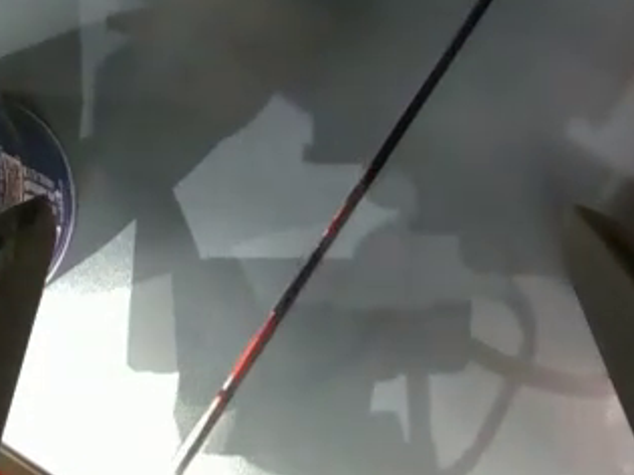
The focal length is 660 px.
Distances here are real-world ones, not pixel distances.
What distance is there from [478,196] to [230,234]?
0.249ft

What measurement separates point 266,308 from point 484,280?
66 millimetres

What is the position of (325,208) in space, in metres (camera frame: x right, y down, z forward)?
(0.002, -0.009, 0.199)

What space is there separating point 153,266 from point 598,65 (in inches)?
5.96

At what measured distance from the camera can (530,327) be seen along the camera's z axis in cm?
20.5

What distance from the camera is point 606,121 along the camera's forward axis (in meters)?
0.215

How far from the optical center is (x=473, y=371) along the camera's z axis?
0.200 metres

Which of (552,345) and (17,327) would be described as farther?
(552,345)

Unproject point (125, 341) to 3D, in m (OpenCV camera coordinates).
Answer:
(-0.054, 0.029, 0.185)

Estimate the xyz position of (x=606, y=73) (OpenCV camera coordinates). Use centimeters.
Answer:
(9.1, -5.2, 21.7)

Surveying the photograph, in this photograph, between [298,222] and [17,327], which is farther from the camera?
[298,222]

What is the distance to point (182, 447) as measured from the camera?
0.185 meters

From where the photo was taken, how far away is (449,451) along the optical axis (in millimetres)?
197

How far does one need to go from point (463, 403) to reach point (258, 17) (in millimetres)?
130

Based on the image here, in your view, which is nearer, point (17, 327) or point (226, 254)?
point (17, 327)

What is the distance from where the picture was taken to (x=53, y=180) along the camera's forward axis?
16.5 centimetres

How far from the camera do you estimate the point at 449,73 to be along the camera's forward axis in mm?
209

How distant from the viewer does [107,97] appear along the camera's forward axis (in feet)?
0.625

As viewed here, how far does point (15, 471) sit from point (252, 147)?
11.3 centimetres

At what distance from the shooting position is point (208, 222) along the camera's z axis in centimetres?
19.2

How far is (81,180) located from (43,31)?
45mm
